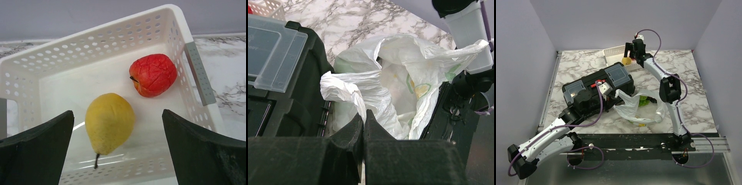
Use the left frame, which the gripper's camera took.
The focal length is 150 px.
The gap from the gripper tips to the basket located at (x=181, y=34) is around 13 centimetres.
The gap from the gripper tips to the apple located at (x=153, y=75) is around 9 centimetres.
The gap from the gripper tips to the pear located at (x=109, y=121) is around 6 centimetres.
